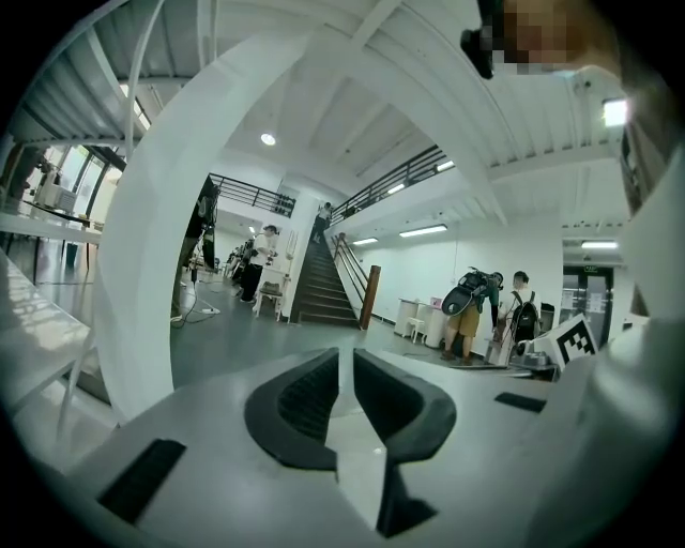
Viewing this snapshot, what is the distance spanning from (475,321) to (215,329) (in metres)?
3.458

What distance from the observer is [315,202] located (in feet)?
7.993

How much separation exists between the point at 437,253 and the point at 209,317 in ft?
13.544

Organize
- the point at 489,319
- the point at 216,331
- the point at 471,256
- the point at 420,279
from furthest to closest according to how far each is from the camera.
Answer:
the point at 420,279, the point at 471,256, the point at 489,319, the point at 216,331

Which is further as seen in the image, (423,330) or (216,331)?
(423,330)

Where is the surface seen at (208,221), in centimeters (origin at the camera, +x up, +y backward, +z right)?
(46.2, -116.6, -124.0)

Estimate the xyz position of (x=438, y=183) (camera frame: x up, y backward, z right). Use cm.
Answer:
(142.7, -219.9, 149.8)

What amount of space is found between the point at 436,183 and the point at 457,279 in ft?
5.912

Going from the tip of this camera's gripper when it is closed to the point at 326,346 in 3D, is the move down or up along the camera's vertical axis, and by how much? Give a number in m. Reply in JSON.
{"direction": "down", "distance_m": 0.822}

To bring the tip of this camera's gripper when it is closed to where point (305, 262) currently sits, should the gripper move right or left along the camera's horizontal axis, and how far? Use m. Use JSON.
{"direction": "left", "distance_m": 0.615}

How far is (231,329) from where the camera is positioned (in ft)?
4.895

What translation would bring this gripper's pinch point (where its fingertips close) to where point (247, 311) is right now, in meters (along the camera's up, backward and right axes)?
(-0.564, -2.111, -1.504)

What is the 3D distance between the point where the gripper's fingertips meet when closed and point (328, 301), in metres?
3.151

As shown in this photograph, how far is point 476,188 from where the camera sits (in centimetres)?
157.7

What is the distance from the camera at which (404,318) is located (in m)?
3.055

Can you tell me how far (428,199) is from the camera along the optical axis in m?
2.364

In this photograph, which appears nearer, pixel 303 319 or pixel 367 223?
pixel 303 319

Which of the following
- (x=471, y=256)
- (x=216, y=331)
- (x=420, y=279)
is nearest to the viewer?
(x=216, y=331)

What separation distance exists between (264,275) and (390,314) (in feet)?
10.411

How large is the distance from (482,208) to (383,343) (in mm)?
2837

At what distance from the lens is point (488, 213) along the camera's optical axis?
87.82 inches

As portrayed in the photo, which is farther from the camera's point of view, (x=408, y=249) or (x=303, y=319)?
(x=408, y=249)

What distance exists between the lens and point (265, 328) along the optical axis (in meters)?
1.854

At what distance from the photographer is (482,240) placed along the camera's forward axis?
7.917 ft

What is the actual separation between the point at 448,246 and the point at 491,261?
95.3cm

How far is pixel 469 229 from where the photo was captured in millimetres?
2656

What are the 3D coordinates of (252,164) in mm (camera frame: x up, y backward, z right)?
(4238, -5126, -3660)
